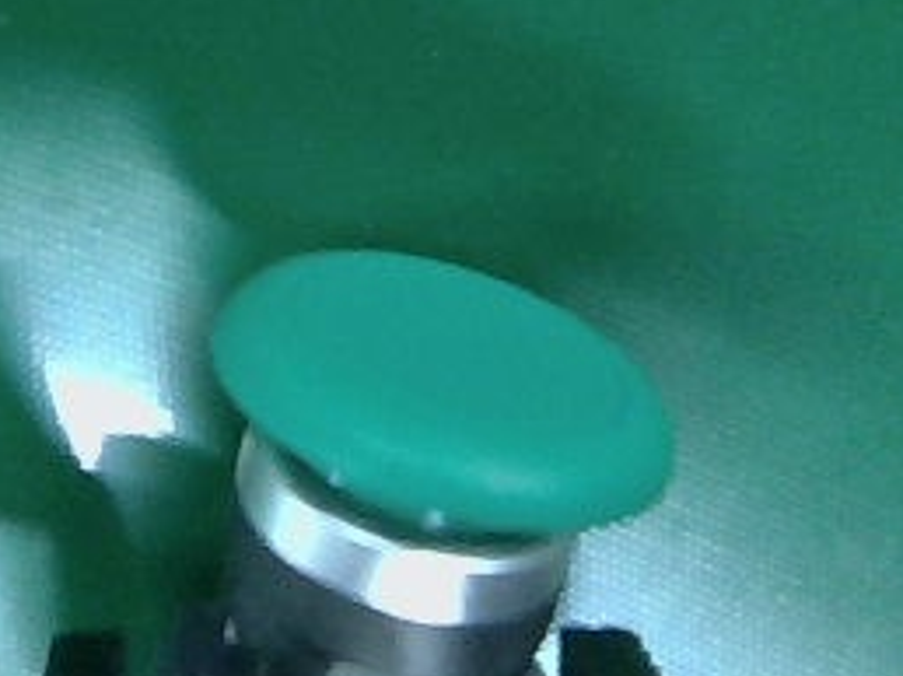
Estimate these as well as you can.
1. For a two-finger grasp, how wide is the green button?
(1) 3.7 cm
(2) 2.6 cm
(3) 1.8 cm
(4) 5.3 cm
(1)
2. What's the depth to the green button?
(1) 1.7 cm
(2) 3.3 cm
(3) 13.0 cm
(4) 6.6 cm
(3)
